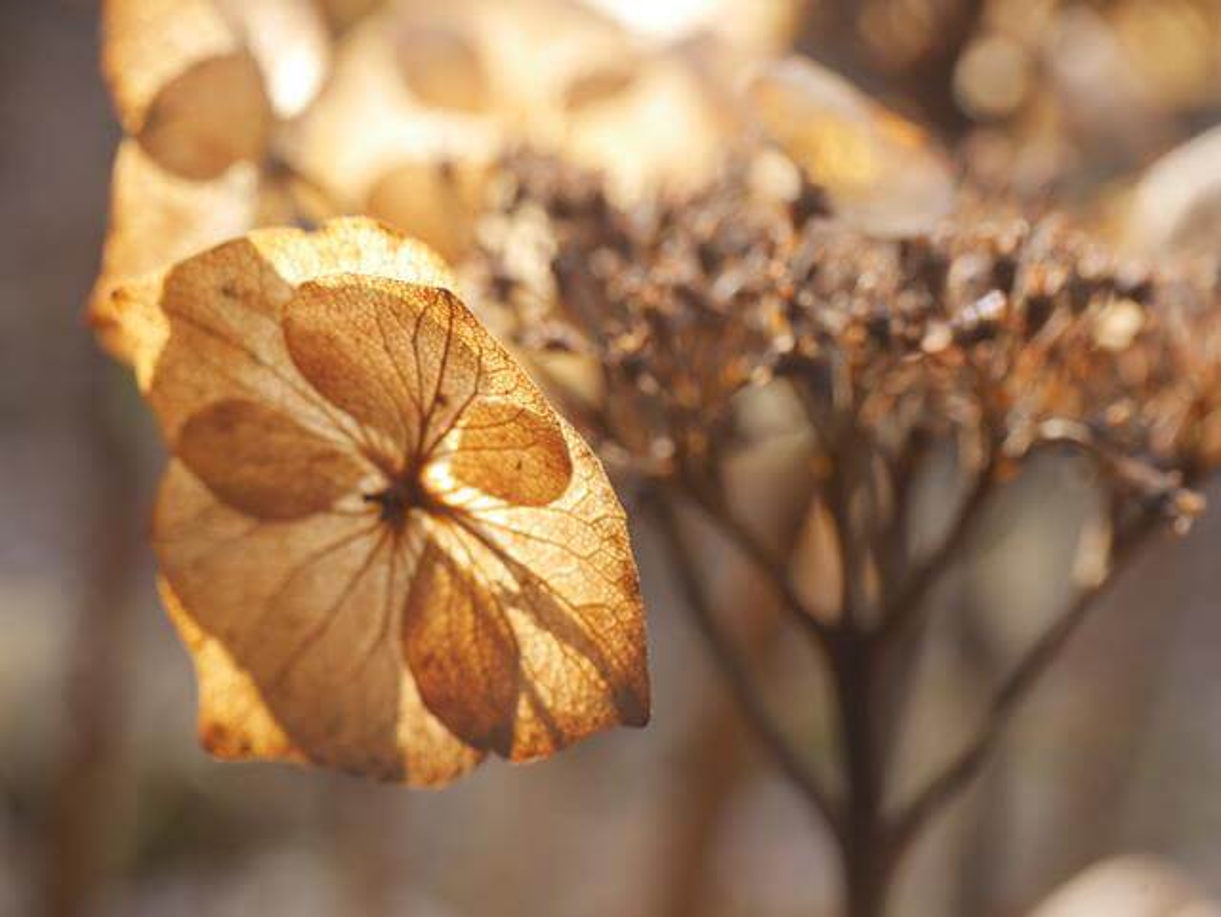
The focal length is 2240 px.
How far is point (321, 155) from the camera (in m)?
0.19
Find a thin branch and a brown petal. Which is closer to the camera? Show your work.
Thin branch: at (741, 673), depth ≈ 16.4 cm
Brown petal: at (569, 609), depth ≈ 13.1 cm
Depths: 13.1 < 16.4
Answer: brown petal
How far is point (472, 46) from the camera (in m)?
0.20
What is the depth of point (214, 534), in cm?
14.0
